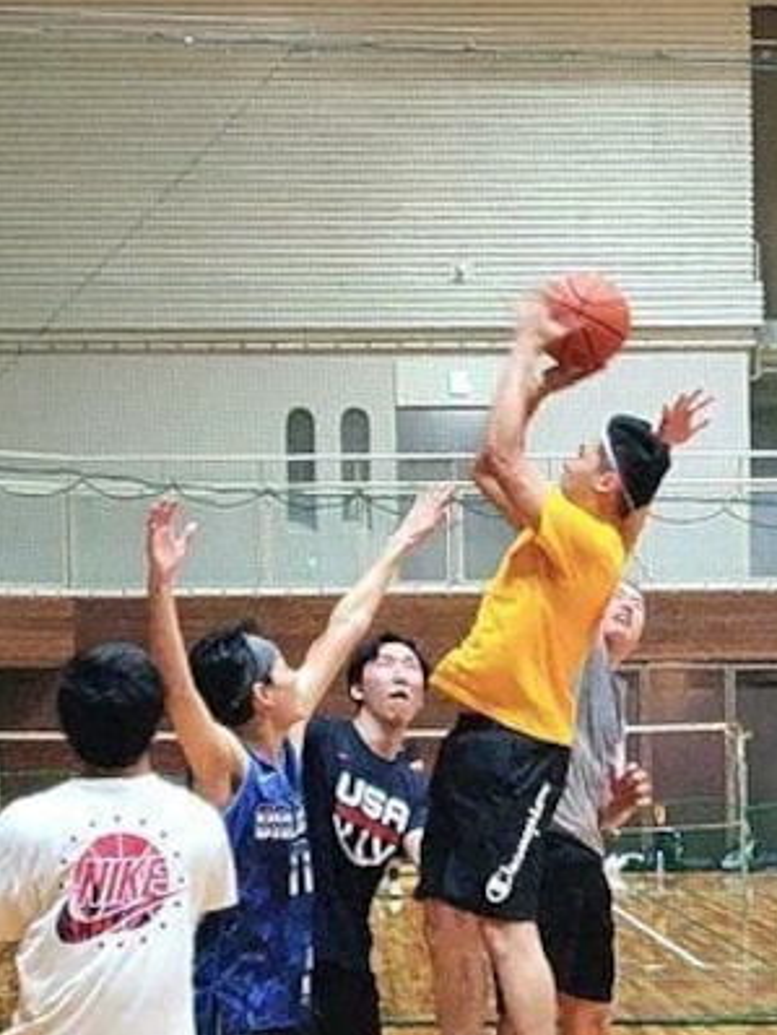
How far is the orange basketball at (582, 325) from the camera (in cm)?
470.3
